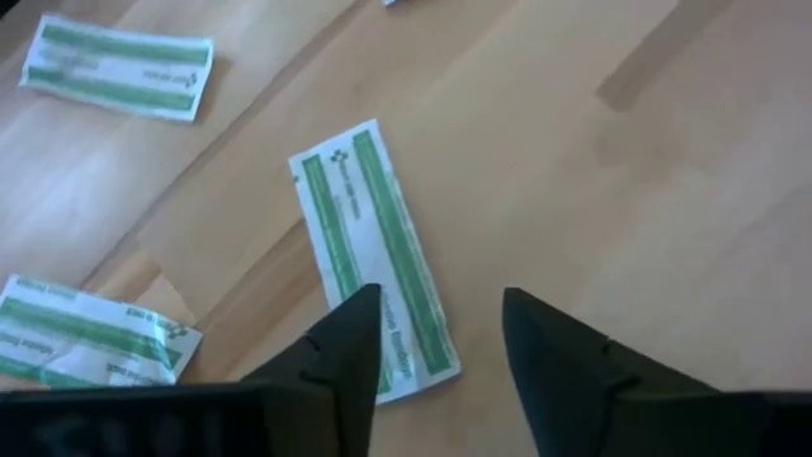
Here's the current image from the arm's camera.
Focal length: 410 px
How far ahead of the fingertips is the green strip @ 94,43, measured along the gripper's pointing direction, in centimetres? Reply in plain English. The fingertips would come level with the green strip @ 94,43 after a forward move of 10 centimetres.
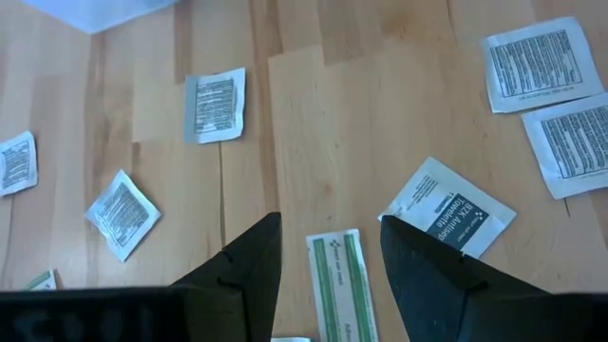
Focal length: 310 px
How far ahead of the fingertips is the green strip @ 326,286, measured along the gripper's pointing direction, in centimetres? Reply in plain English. The fingertips would come level with the green strip @ 326,286 after a forward move of 6 centimetres.
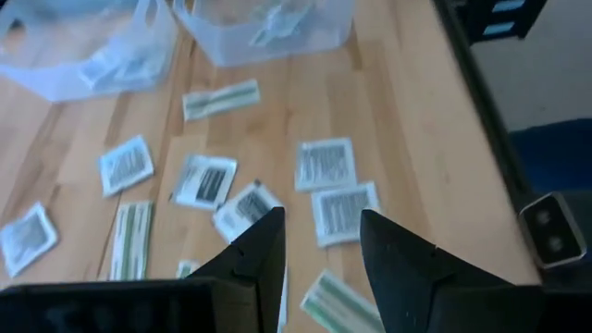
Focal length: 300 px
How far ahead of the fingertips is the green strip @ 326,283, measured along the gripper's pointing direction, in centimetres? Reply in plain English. The fingertips would come level with the green strip @ 326,283 after a forward move of 9 centimetres.
